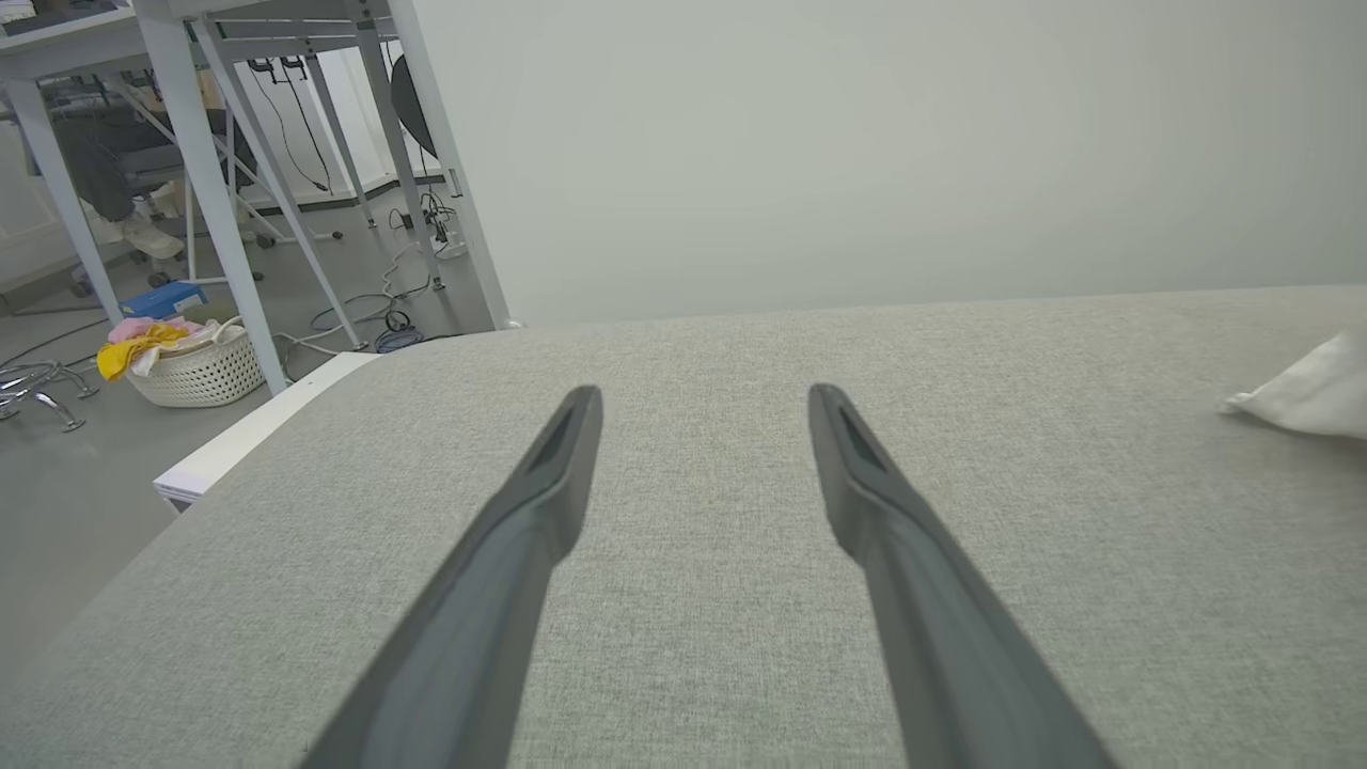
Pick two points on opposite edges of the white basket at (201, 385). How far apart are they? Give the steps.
Physical span ≈ 12.9 cm
Opposite edges: (186, 352), (211, 406)
Span in pixels = √((211 - 186)² + (406 - 352)²) = 60 px
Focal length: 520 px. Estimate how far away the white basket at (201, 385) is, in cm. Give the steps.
Distance = focal length · physical span / span in pixels = 520 · 12.9 / 60 = 111.8 cm
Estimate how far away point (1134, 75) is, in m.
0.504
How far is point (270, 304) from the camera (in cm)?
165.3
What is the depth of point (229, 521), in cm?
29.6
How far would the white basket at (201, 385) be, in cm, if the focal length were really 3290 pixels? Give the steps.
Distance = focal length · physical span / span in pixels = 3290 · 12.9 / 60 = 707.4 cm
